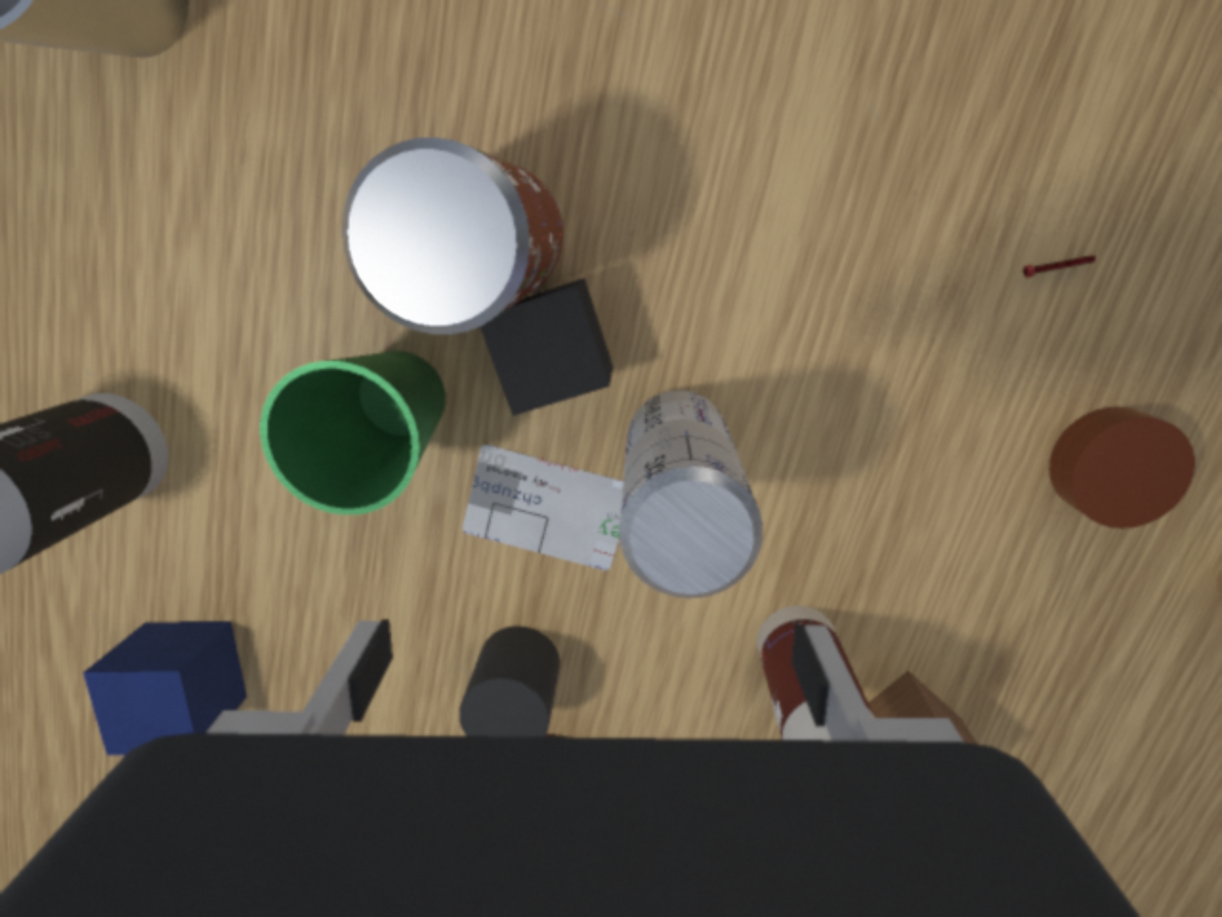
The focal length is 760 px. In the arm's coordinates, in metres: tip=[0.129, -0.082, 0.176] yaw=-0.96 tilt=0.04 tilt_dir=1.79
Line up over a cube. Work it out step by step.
Cube: pixel (548, 348)
Spot straight below the gripper: (624, 382)
Error right in the image ≈ -0.033 m
Error up in the image ≈ 0.026 m
Image right, in the arm's axes = (cos(yaw), sin(yaw)) = (cos(-0.96), sin(-0.96)) = (0.574, -0.819)
Image up, in the arm's axes = (-sin(yaw), cos(yaw)) = (0.819, 0.574)
Move = error right × image right + error up × image up = -0.033 × (0.574, -0.819) + 0.026 × (0.819, 0.574) = (0.002, 0.042) m
Goal = tip + move = (0.129, -0.082) + (0.002, 0.042) = (0.131, -0.040) m
Distance to move = √(0.002² + 0.042²) = 0.042 m
Lined up before moving (within 0.02 m)? 0.042 ≥ 0.02, so no
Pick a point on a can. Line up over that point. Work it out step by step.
Can: pixel (686, 499)
Spot straight below the gripper: (624, 382)
Error right in the image ≈ 0.026 m
Error up in the image ≈ -0.013 m
Image right, in the arm's axes = (cos(yaw), sin(yaw)) = (cos(-0.96), sin(-0.96)) = (0.574, -0.819)
Image up, in the arm's axes = (-sin(yaw), cos(yaw)) = (0.819, 0.574)
Move = error right × image right + error up × image up = 0.026 × (0.574, -0.819) + (-0.013) × (0.819, 0.574) = (0.004, -0.029) m
Goal = tip + move = (0.129, -0.082) + (0.004, -0.029) = (0.133, -0.111) m
Distance to move = √(0.004² + (-0.029)²) = 0.029 m
Lined up before moving (within 0.02 m)? 0.029 ≥ 0.02, so no
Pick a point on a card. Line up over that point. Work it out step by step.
Card: pixel (545, 507)
Spot straight below the gripper: (624, 382)
Error right in the image ≈ -0.043 m
Error up in the image ≈ -0.070 m
Image right, in the arm's axes = (cos(yaw), sin(yaw)) = (cos(-0.96), sin(-0.96)) = (0.574, -0.819)
Image up, in the arm's axes = (-sin(yaw), cos(yaw)) = (0.819, 0.574)
Move = error right × image right + error up × image up = -0.043 × (0.574, -0.819) + (-0.070) × (0.819, 0.574) = (-0.082, -0.005) m
Goal = tip + move = (0.129, -0.082) + (-0.082, -0.005) = (0.047, -0.087) m
Distance to move = √((-0.082)² + (-0.005)²) = 0.082 m
Lined up before moving (within 0.02 m)? 0.082 ≥ 0.02, so no
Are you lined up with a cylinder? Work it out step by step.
Cylinder: pixel (512, 684)
Spot straight below the gripper: (624, 382)
Error right in the image ≈ -0.055 m
Error up in the image ≈ -0.148 m
Image right, in the arm's axes = (cos(yaw), sin(yaw)) = (cos(-0.96), sin(-0.96)) = (0.574, -0.819)
Image up, in the arm's axes = (-sin(yaw), cos(yaw)) = (0.819, 0.574)
Move = error right × image right + error up × image up = -0.055 × (0.574, -0.819) + (-0.148) × (0.819, 0.574) = (-0.153, -0.040) m
Goal = tip + move = (0.129, -0.082) + (-0.153, -0.040) = (-0.024, -0.122) m
Distance to move = √((-0.153)² + (-0.040)²) = 0.158 m
Lined up (within 0.02 m)? 0.158 ≥ 0.02, so no
